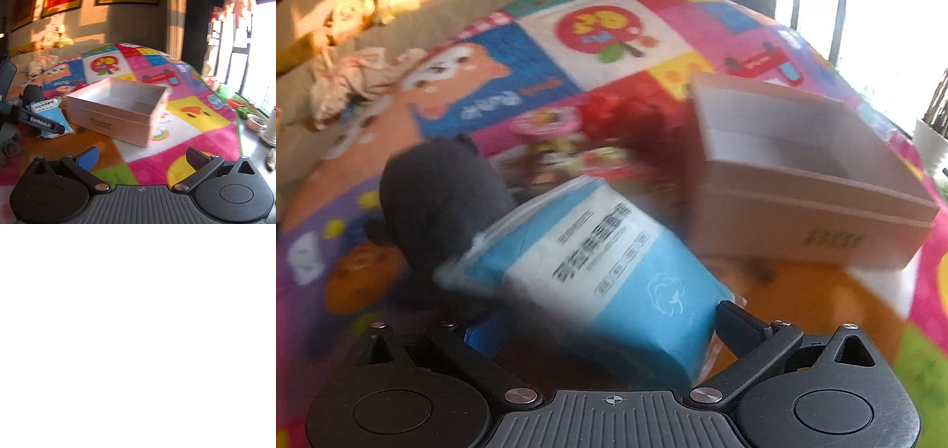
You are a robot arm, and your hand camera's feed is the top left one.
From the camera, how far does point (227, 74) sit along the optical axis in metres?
2.695

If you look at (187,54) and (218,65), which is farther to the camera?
(218,65)

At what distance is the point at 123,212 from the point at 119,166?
0.551ft

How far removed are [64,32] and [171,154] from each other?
5.917 ft

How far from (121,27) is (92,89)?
49.93 inches

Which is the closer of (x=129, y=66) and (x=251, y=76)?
(x=129, y=66)

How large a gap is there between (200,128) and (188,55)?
3.241ft

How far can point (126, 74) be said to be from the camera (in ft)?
1.787

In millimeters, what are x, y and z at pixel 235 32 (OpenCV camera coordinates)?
(2214, -1868, 2071)

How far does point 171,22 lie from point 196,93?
0.729 metres

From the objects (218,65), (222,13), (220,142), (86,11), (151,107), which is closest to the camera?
(220,142)

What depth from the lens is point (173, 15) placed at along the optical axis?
0.851 m

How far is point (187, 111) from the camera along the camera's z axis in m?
0.406

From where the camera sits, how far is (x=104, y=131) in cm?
26.1

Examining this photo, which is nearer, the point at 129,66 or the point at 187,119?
the point at 187,119

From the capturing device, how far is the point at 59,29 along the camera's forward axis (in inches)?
48.75

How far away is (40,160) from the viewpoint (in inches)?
2.80

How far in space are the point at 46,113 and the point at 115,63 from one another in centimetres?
43.1

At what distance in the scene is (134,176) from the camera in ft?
0.605

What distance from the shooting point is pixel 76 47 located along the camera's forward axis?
119.0 centimetres

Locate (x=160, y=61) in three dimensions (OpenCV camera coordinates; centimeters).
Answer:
(10.5, -24.3, 60.5)

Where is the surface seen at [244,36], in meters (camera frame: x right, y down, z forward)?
(2.253, -1.647, 1.826)

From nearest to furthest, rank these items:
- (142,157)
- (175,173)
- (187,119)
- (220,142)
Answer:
(175,173), (142,157), (220,142), (187,119)
